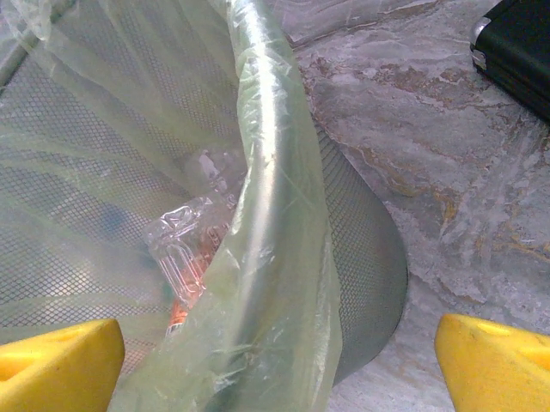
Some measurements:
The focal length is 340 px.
To line the gripper up with the bin located at (266, 215), it should move 3 mm left and 39 mm up.
The gripper's remaining advance to be level with the black box located at (520, 43) is 217 mm.
From the hand's current position, the black box located at (520, 43) is to the right.
